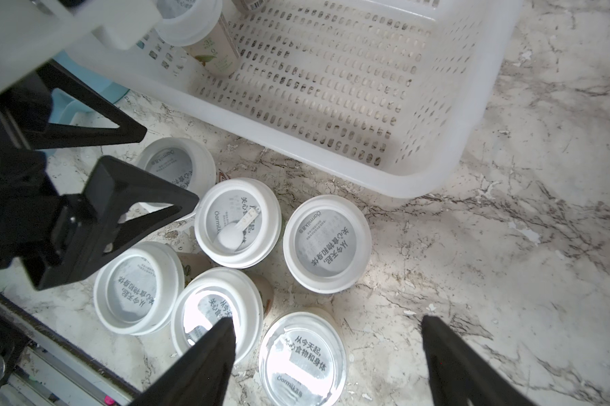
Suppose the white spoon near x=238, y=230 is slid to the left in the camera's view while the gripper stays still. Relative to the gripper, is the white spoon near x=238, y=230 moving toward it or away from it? away from it
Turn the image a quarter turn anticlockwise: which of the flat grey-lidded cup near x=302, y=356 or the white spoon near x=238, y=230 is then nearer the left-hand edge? the white spoon
